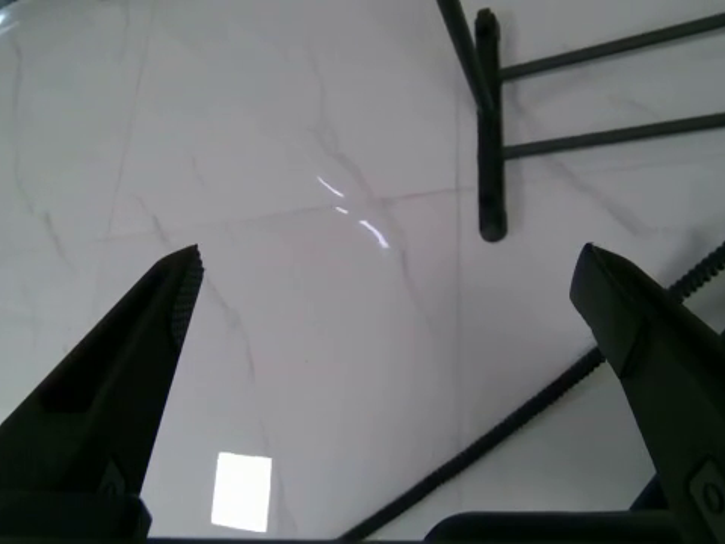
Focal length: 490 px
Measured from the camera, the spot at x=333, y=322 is 82.8 cm away.
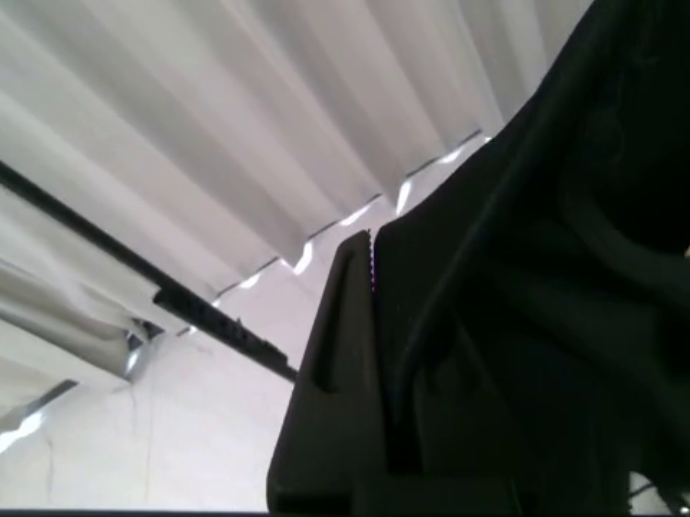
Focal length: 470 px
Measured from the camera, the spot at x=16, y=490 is 177.7 cm away.
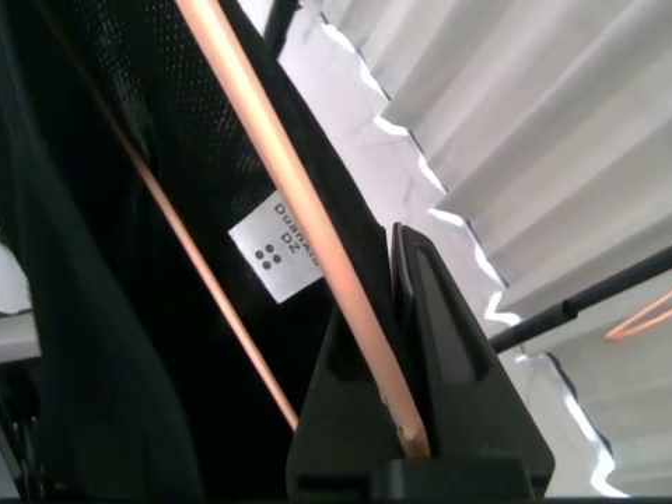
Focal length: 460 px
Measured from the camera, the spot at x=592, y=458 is 135.8 cm away.
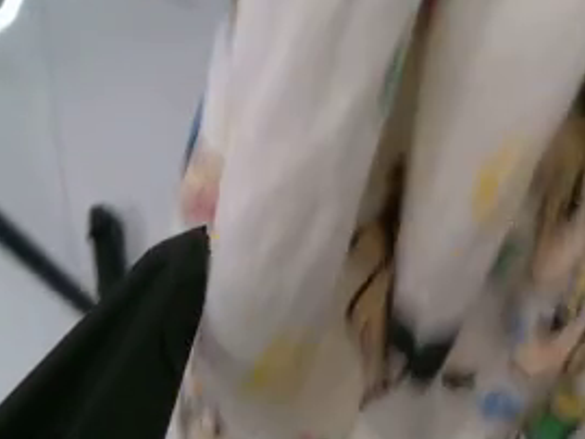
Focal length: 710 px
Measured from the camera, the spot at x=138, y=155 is 112.0 cm away.
